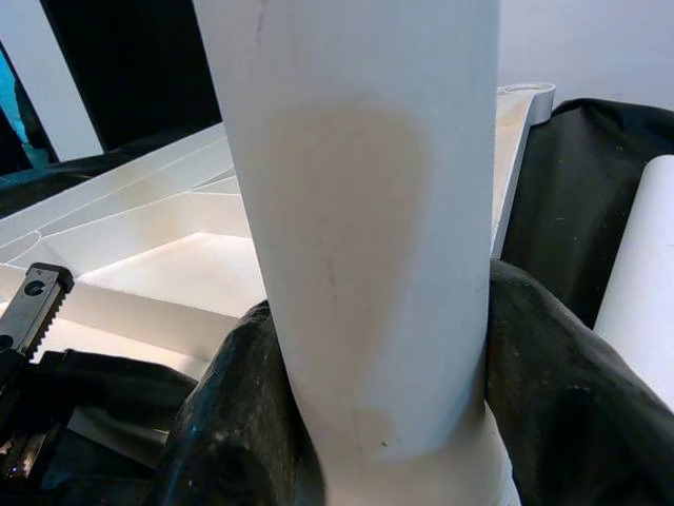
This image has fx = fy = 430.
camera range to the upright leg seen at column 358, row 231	0.055 metres.
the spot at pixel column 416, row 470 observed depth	0.072 metres.
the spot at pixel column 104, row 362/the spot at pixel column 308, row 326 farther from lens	The spot at pixel column 104, row 362.
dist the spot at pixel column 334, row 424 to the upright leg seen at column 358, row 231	0.033 metres.
